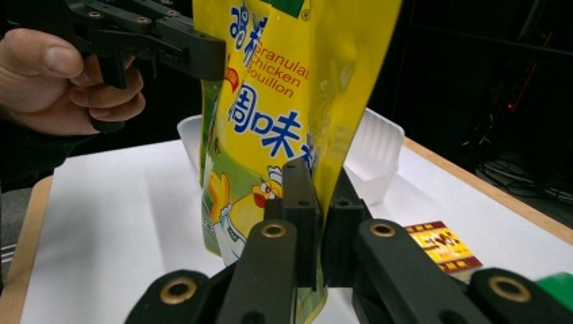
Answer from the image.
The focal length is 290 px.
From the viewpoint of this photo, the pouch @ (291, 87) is 116mm away.
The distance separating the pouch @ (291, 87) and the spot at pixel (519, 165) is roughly 2060mm.
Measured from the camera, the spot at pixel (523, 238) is 327mm away.
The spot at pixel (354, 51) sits 70mm from the camera.
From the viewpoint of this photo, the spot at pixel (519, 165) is 1678mm away.
